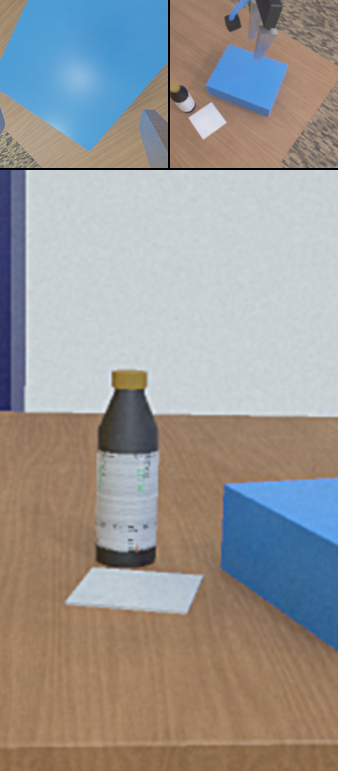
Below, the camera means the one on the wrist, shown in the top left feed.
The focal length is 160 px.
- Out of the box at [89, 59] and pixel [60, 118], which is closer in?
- the box at [89, 59]
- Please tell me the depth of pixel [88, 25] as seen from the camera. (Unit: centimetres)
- Close to 19.4cm.
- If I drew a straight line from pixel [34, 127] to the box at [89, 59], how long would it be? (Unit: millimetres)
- roughly 212mm
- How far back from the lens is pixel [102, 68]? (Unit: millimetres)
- The camera is 206mm from pixel [102, 68].
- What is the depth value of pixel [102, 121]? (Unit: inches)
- Its depth is about 8.9in.
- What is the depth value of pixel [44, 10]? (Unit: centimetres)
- 19.8cm.
